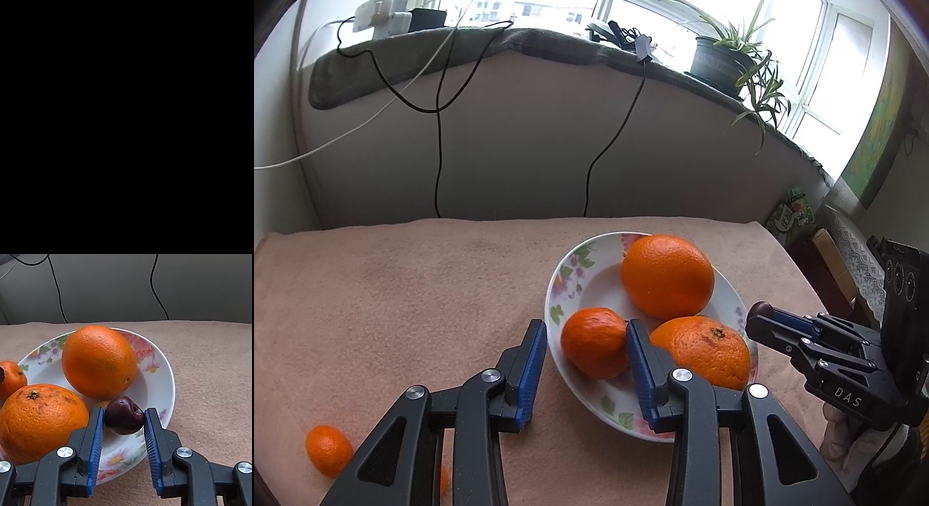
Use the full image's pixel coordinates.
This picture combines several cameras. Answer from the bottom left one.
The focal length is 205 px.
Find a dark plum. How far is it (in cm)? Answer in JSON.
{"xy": [124, 415], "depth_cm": 11.1}
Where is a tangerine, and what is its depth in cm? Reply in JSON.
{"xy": [11, 379], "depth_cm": 17.3}
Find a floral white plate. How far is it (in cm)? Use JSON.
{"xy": [164, 381], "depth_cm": 17.1}
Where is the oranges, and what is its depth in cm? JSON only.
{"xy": [42, 421], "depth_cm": 11.8}
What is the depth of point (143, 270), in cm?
36.8
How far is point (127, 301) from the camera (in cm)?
42.3
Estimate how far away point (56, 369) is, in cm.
23.1
